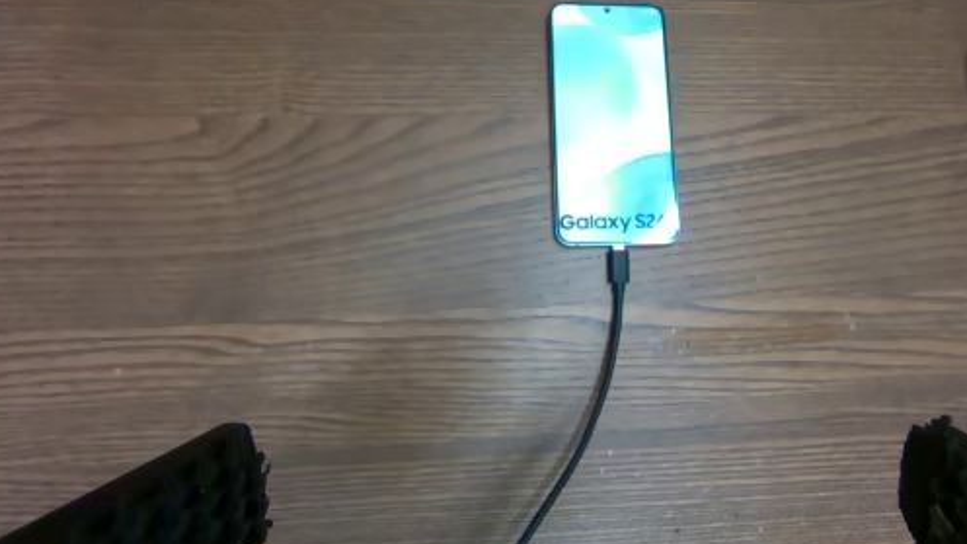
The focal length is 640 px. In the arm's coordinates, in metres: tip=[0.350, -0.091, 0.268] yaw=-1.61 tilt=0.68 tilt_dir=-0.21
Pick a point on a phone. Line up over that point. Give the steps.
Phone: at (615, 174)
Going straight down, the gripper lands at: (502, 398)
Gap right in the image ≈ 0.063 m
Gap up in the image ≈ 0.135 m
Image right, in the arm's axes = (cos(yaw), sin(yaw)) = (cos(-1.61), sin(-1.61)) = (-0.039, -0.999)
Image up, in the arm's axes = (-sin(yaw), cos(yaw)) = (0.999, -0.039)
Move = gap right × image right + gap up × image up = 0.063 × (-0.039, -0.999) + 0.135 × (0.999, -0.039) = (0.132, -0.068) m
Target = tip + move = (0.350, -0.091) + (0.132, -0.068) = (0.482, -0.159) m
Length of the move = √(0.132² + (-0.068)²) = 0.148 m
Lined up to begin with (within 0.02 m)? 0.148 ≥ 0.02, so no
